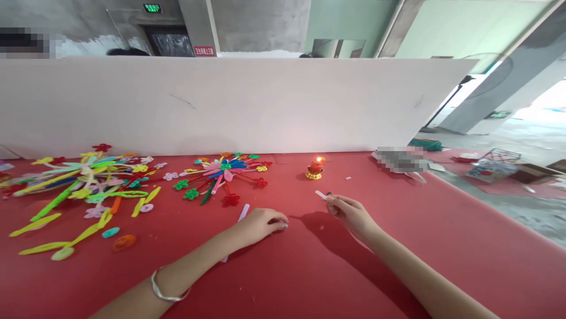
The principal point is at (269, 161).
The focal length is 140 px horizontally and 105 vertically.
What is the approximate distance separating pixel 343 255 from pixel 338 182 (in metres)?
0.259

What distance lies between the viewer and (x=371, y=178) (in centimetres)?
48.2

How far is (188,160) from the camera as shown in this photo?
22.58 inches

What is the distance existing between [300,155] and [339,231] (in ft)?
1.259

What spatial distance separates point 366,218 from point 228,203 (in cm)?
30.8

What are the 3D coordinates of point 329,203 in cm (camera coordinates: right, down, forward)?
(12.9, 11.9, 30.7)

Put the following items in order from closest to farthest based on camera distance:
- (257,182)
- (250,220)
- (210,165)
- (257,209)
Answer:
1. (250,220)
2. (257,209)
3. (257,182)
4. (210,165)

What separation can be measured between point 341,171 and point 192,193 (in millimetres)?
494

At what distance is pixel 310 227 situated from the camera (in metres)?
0.322

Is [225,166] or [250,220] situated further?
[225,166]

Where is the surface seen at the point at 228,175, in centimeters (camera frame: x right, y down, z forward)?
(-12.8, 6.0, 44.4)

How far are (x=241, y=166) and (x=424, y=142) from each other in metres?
2.937

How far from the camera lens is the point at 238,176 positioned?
1.556 ft

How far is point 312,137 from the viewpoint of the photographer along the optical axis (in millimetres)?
575

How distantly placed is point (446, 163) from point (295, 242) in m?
2.735

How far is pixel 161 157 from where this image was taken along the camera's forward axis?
58.7 cm

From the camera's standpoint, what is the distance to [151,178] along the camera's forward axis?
0.477 m

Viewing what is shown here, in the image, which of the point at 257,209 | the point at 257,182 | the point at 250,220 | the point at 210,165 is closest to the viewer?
the point at 250,220

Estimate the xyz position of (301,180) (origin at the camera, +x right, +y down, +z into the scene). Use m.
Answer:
(0.104, 0.085, 0.474)

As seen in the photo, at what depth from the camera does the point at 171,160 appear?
1.856 ft

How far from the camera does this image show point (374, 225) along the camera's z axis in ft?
0.824

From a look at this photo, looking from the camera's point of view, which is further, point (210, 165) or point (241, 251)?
point (210, 165)
